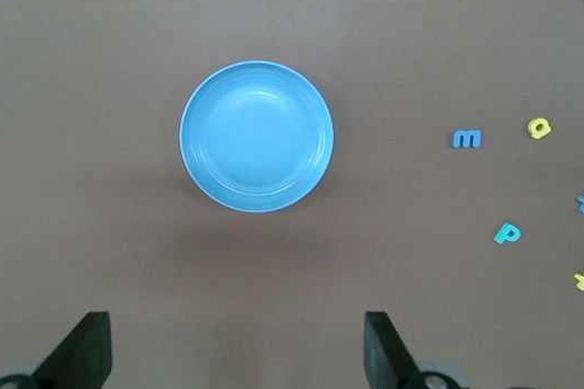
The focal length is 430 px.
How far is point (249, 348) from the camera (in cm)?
63.4
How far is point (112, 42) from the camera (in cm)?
55.1
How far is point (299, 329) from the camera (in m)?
0.63
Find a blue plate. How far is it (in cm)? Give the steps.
Location: (256, 122)
Edges: (180, 136), (333, 136)
Span in the image = 333 - 180 = 153 px
Actual span: about 19.5 cm
Depth = focal length * actual span / span in the image = 430 * 19.5 / 153 = 54.8 cm
